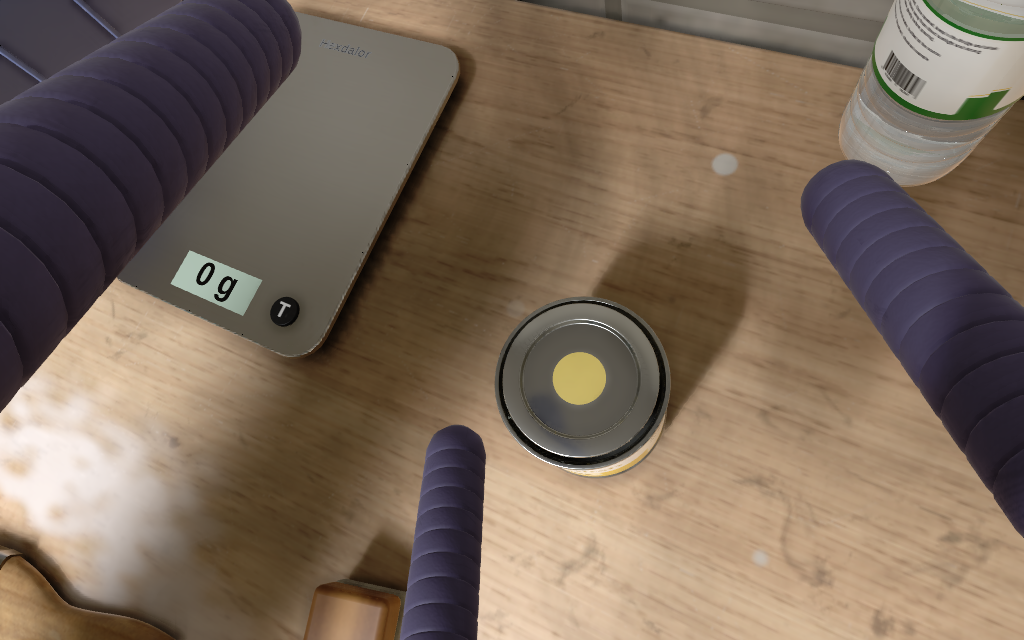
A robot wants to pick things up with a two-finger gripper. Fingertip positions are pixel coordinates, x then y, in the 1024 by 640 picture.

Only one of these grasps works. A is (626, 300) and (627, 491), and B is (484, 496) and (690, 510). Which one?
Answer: A

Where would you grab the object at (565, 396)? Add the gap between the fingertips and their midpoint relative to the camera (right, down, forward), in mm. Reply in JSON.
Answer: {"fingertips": [[500, 436], [673, 344]], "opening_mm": 90, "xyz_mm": [34, 33, 282]}

